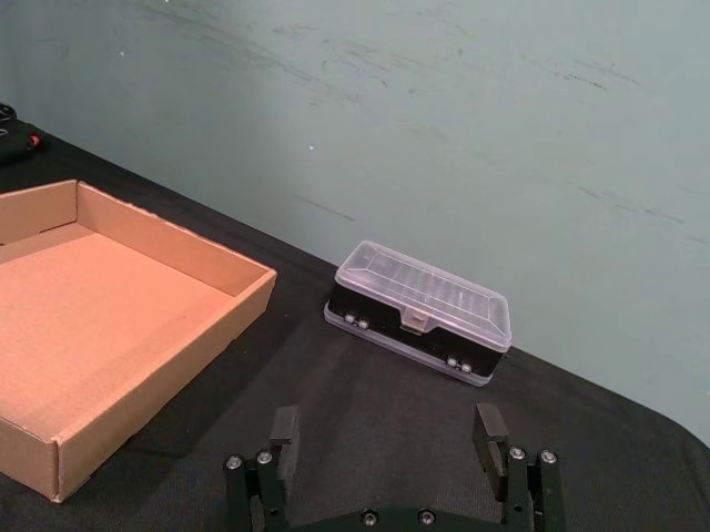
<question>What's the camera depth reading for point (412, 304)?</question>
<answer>36.0 cm or so.</answer>
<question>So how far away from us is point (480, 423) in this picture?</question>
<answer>I'd say 15.0 cm.</answer>
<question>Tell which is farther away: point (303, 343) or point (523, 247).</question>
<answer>The more distant is point (523, 247).</answer>
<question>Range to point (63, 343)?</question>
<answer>Its depth is about 27.2 cm.</answer>
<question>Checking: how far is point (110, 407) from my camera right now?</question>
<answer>That's 19.7 cm.</answer>
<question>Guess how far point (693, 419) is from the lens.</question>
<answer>It's roughly 66.4 cm from the lens.</answer>
